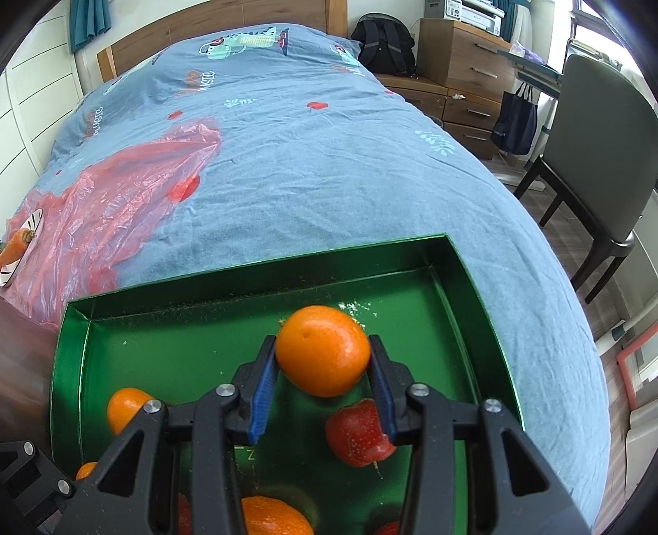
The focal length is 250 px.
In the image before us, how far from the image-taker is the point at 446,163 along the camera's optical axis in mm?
262

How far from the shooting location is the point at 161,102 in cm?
57.3

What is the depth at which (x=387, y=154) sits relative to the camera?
0.264 m

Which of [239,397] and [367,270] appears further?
[367,270]

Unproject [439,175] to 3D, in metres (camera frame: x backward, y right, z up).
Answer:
(-0.240, 0.129, 0.109)

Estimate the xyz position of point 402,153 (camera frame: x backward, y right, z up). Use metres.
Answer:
(-0.267, 0.097, 0.146)

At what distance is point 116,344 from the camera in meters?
0.141

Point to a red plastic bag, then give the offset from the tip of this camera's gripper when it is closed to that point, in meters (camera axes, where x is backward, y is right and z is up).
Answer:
[123, 185], offset (-0.130, -0.280, 0.164)

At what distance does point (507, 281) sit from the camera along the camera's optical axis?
157 millimetres

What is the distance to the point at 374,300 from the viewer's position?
0.511 feet

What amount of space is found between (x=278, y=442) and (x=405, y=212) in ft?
0.623

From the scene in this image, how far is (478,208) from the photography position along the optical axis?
207 mm

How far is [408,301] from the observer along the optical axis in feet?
0.506

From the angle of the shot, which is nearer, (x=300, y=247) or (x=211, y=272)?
(x=211, y=272)

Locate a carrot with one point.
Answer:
(17,247)

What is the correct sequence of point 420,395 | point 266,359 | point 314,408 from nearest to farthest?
point 420,395
point 266,359
point 314,408

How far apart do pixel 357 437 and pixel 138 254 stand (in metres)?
0.219

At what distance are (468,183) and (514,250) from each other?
101mm

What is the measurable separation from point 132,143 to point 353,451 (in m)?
0.632

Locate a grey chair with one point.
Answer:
(596, 165)
